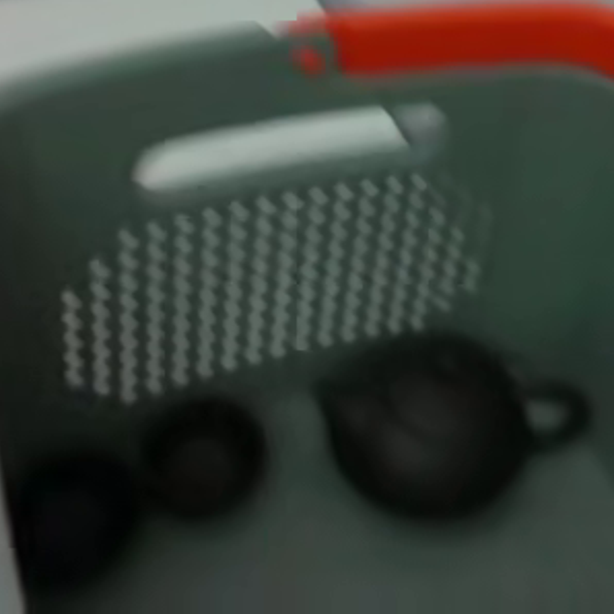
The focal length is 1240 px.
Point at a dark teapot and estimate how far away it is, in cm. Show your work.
Position in the image: (431, 429)
Endpoints: (353, 483), (505, 366)
Apparent size = √((505 − 353)² + (483 − 366)²) = 192 px
Physical size ≈ 7.3 cm
Depth = focal length × physical size / apparent size = 1240 × 7.3 / 192 = 47.1 cm
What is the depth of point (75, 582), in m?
0.45
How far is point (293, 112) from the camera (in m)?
0.43
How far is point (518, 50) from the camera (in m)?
0.45
